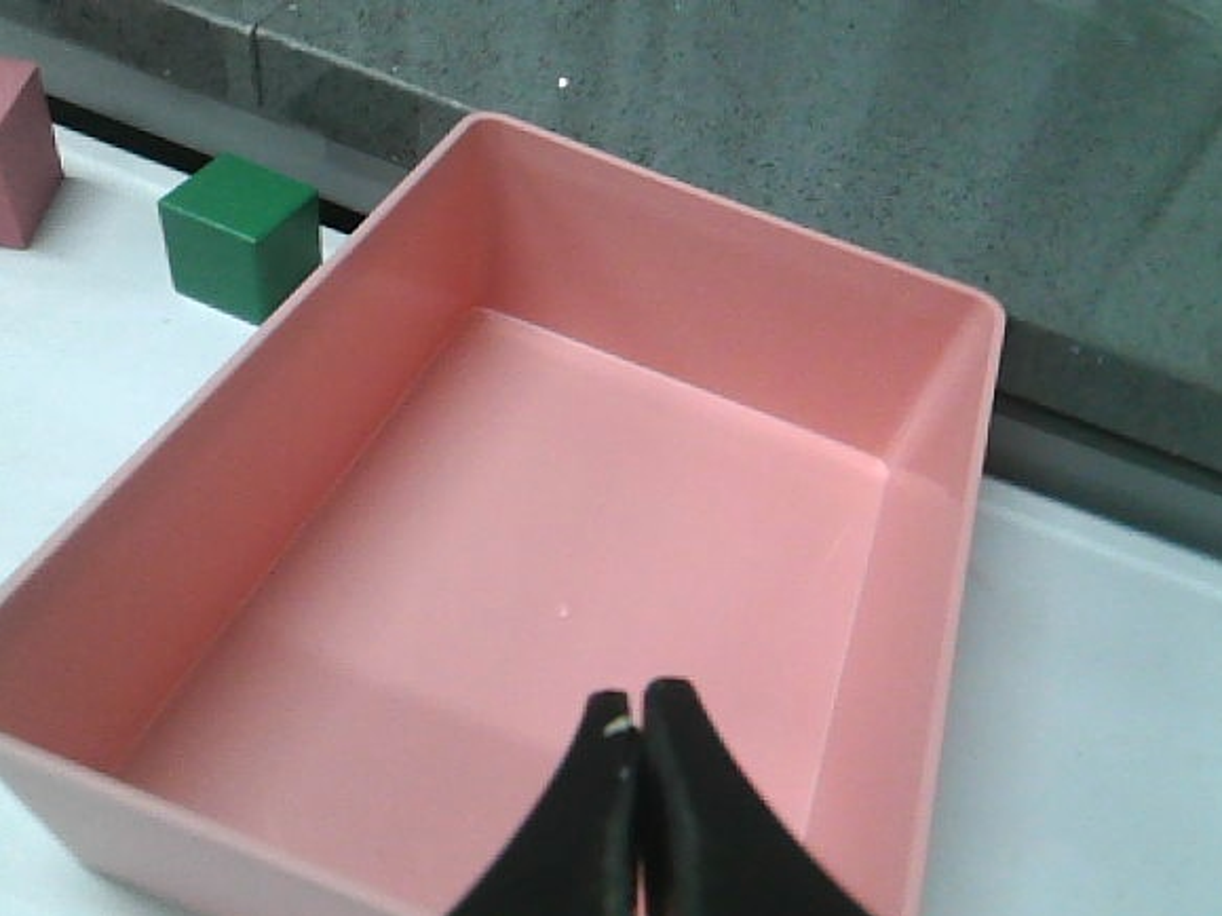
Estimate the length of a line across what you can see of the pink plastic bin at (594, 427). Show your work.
Actual span: about 23.7 cm
Edges: (151, 444), (939, 734)
Apparent span = sqrt((939 - 151)^2 + (734 - 444)^2) = 840 px
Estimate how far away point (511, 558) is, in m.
0.417
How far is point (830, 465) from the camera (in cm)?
48.7
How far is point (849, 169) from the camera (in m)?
0.493
